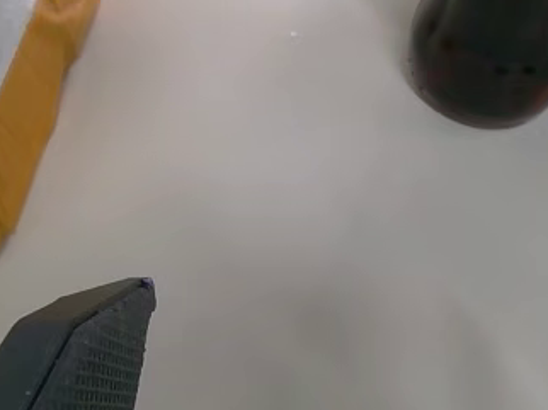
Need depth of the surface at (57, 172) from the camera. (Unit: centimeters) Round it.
21 centimeters.
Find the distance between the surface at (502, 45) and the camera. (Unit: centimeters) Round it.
19 centimeters.
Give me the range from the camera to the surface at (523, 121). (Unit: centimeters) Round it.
21 centimeters.
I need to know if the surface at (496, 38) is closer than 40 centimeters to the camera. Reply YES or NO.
YES.
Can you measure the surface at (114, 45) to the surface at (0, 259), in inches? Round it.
3 inches.
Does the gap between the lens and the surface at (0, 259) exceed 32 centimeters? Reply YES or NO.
NO.
